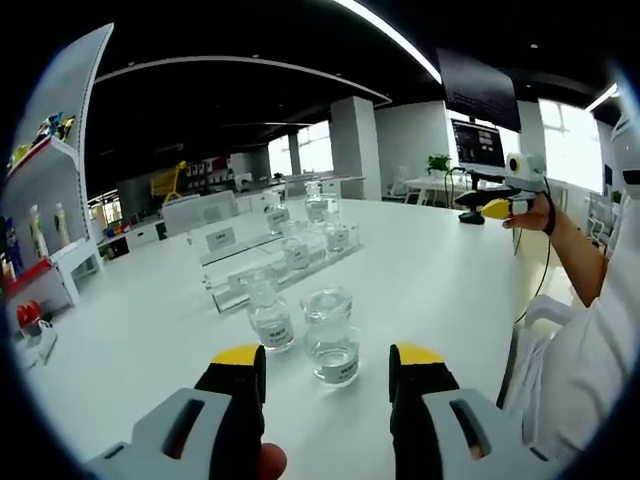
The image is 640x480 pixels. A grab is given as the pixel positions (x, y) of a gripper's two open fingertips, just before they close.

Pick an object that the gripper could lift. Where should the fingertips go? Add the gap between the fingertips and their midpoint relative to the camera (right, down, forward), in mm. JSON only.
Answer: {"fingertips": [[240, 304], [287, 296]], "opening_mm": 52, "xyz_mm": [-65, 59, 205]}

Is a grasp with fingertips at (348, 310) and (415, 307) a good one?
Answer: No

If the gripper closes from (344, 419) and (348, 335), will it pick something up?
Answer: No

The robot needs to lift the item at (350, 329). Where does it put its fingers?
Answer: [[293, 336], [367, 327]]

